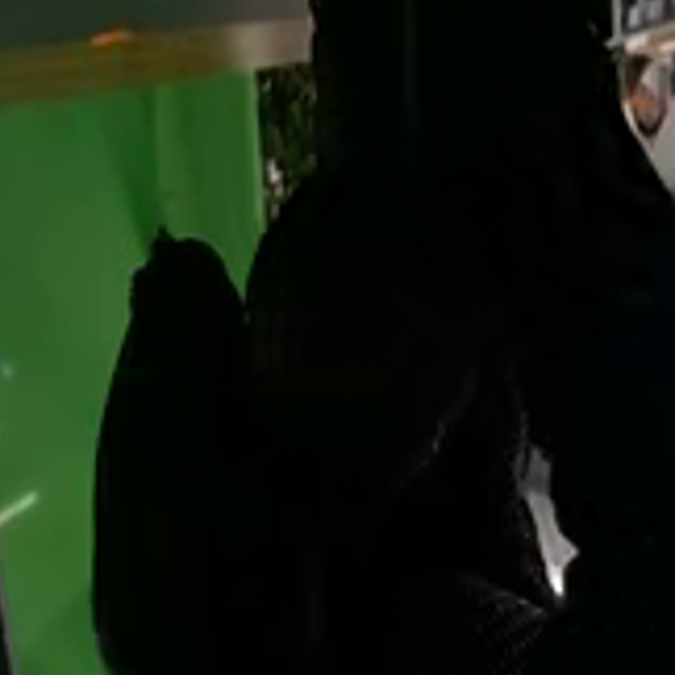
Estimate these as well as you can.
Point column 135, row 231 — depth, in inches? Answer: The depth is 47.2 inches.
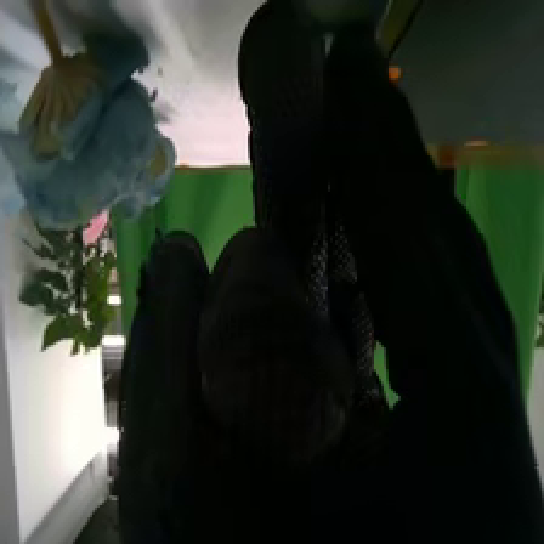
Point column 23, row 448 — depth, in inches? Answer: The depth is 85.6 inches.
